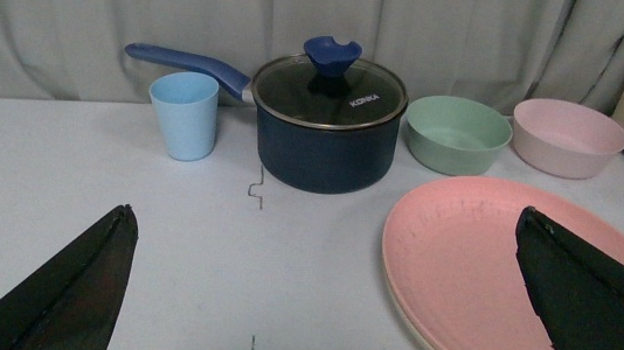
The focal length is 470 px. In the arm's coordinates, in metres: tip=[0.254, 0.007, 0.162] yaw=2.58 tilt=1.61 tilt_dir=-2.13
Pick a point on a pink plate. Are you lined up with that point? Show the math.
Pink plate: at (455, 279)
Spot straight below the gripper: below the image
Offset right in the image ≈ 0.154 m
Offset up in the image ≈ 0.202 m
Image right, in the arm's axes = (cos(yaw), sin(yaw)) = (cos(2.58), sin(2.58)) = (-0.846, 0.533)
Image up, in the arm's axes = (-sin(yaw), cos(yaw)) = (-0.533, -0.846)
Move = offset right × image right + offset up × image up = 0.154 × (-0.846, 0.533) + 0.202 × (-0.533, -0.846) = (-0.238, -0.089) m
Goal = tip + move = (0.254, 0.007) + (-0.238, -0.089) = (0.016, -0.082) m
Length of the move = √((-0.238)² + (-0.089)²) = 0.254 m
Lined up (within 0.02 m)? 0.254 ≥ 0.02, so no
